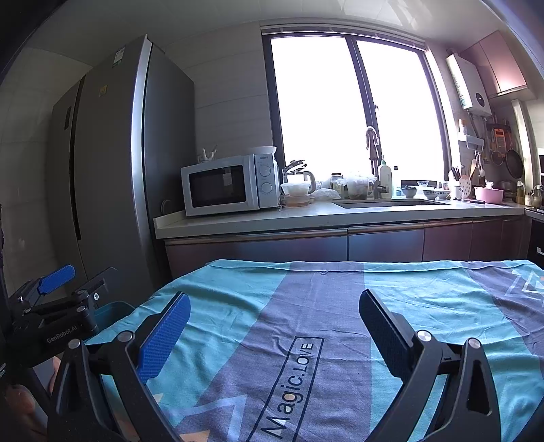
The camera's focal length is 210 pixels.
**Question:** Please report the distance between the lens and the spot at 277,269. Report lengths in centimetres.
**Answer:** 47.8 centimetres

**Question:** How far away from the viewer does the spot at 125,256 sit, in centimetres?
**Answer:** 71.2 centimetres

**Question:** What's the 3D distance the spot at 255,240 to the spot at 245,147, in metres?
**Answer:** 0.740 metres

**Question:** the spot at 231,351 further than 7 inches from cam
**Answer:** Yep

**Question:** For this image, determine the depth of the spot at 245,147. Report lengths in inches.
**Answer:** 47.6 inches

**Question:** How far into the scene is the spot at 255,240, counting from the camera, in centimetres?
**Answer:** 74.3 centimetres

